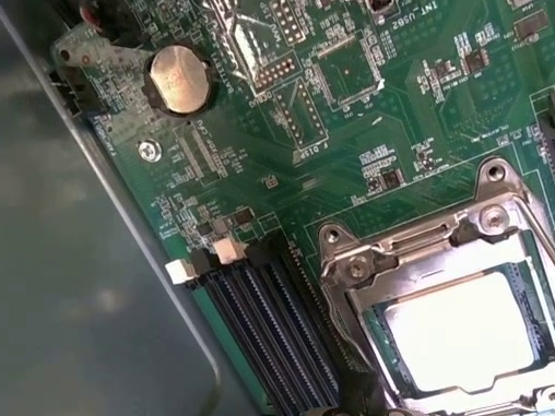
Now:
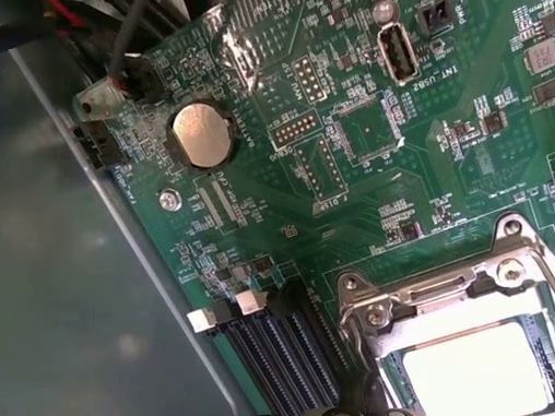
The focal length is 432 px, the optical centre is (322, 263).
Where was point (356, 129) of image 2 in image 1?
[335, 71]
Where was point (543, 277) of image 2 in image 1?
[527, 226]
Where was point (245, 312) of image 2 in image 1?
[223, 262]
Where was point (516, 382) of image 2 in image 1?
[501, 337]
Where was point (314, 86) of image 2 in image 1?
[292, 27]
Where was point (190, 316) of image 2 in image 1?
[168, 267]
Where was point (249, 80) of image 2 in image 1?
[227, 21]
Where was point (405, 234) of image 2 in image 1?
[387, 182]
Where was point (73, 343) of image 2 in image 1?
[44, 282]
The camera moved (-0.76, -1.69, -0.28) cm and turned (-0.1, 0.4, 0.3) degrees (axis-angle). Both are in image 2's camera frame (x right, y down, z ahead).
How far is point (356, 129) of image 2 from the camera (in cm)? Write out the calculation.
Same point in image 1: (335, 71)
Lens distortion: small
With the camera's turn undone = (335, 71) rotated by (0.1, -0.4, -0.3) degrees = (331, 70)
Parallax in y = 70 − 129 = -59 px
Pixels from centre = 70 − 263 = -193 px
Depth = (focal length × move down − pixels from centre × move ahead) / parallax = (432 × (-1.69) − (-193) × (-0.28)) / (-59) = (-730.08 − 54.04) / (-59) = -784.12 / (-59) = 13.3 cm
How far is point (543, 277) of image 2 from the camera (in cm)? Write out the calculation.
Same point in image 1: (527, 226)
Lens distortion: small
With the camera's turn undone = (527, 226) rotated by (0.1, -0.4, -0.3) degrees = (523, 224)
Parallax in y = 224 − 277 = -53 px
Pixels from centre = 224 − 263 = -39 px
Depth = (focal length × move down − pixels from centre × move ahead) / parallax = (432 × (-1.69) − (-39) × (-0.28)) / (-53) = (-730.08 − 10.92) / (-53) = -741 / (-53) = 14.0 cm
